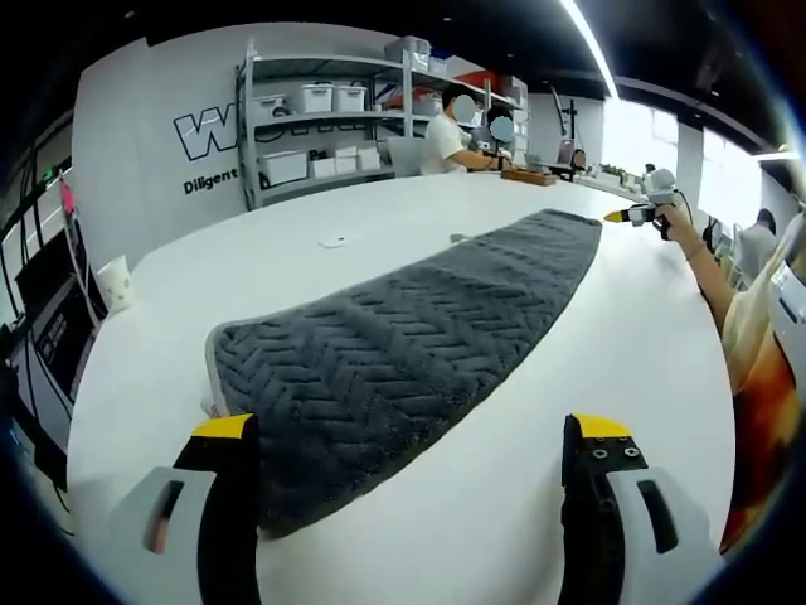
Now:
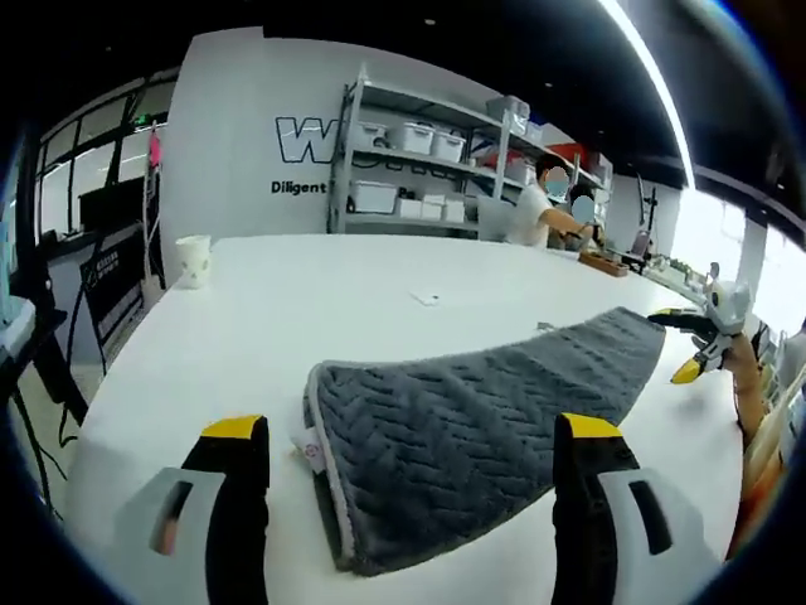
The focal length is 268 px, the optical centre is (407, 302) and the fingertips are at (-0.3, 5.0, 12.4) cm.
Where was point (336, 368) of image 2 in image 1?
[233, 328]
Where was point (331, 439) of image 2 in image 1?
[228, 394]
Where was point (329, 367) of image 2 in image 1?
[225, 329]
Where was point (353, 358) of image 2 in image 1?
[252, 316]
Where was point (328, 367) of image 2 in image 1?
[224, 329]
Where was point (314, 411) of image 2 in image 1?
[213, 373]
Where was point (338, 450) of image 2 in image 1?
[235, 404]
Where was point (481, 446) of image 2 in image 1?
[382, 369]
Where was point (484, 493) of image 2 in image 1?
[386, 419]
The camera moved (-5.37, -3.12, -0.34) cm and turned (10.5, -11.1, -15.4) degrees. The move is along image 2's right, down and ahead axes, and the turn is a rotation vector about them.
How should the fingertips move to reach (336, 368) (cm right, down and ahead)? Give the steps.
Match in image 1: (233, 328)
Lens distortion: too large to triangulate
Depth by eye: about 21.1 cm
Right of the camera: about -5.9 cm
Down from the camera: about 5.5 cm
Offset = (right, down, depth) - fingertips = (-5.9, 5.5, 21.1) - (-0.3, 5.0, 12.4) = (-5.6, 0.5, 8.7) cm
Between the fingers? no
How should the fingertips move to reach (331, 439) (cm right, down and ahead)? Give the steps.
Match in image 1: (228, 394)
Lens distortion: too large to triangulate
Depth by eye: about 14.9 cm
Right of the camera: about -4.8 cm
Down from the camera: about 8.7 cm
Offset = (right, down, depth) - fingertips = (-4.8, 8.7, 14.9) - (-0.3, 5.0, 12.4) = (-4.5, 3.7, 2.5) cm
Between the fingers? no
